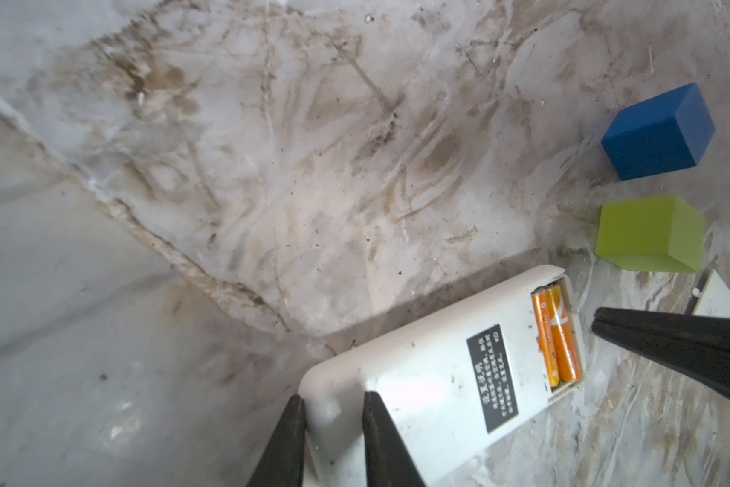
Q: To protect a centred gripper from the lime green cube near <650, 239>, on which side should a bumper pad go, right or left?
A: right
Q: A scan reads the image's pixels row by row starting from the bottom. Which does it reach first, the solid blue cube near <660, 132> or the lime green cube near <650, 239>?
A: the lime green cube
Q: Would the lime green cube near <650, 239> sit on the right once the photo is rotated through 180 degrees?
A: no
